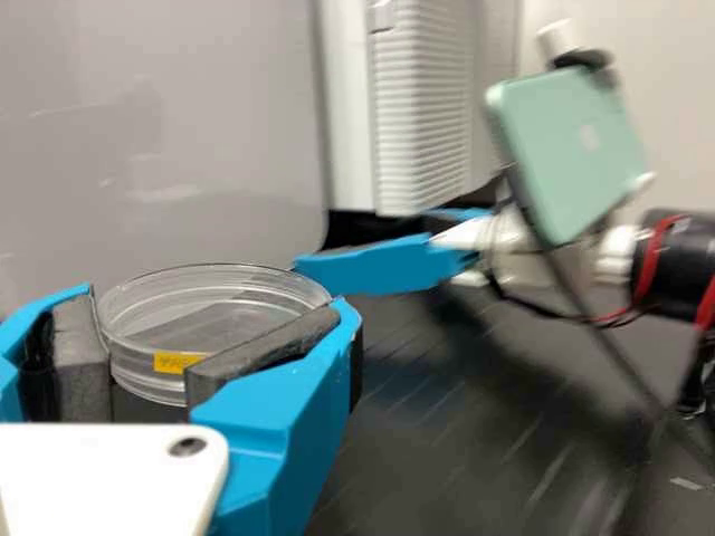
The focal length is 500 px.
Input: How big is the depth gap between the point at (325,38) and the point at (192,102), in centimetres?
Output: 8.0
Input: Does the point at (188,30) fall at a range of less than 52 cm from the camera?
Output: yes
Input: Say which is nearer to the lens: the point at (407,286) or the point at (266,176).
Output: point at (407,286)
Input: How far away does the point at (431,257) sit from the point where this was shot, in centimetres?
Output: 31.1
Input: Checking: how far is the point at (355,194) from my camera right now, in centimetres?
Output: 46.3
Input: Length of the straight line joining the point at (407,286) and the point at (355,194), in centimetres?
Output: 16.6
